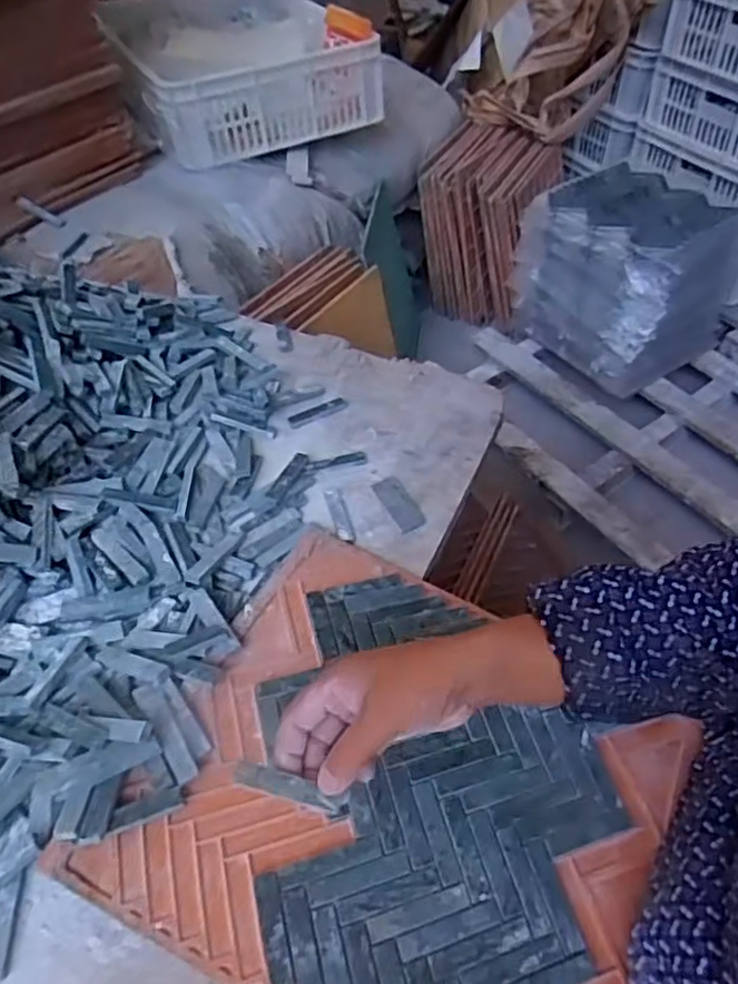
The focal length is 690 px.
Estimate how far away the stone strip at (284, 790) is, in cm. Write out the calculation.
Edge pixels: (236, 768), (348, 808)
Physical size ≈ 6.6 cm
Apparent size = √((348 − 236)² + (808 − 768)²) = 119 px
Distance = focal length × physical size / apparent size = 690 × 6.6 / 119 = 38.3 cm
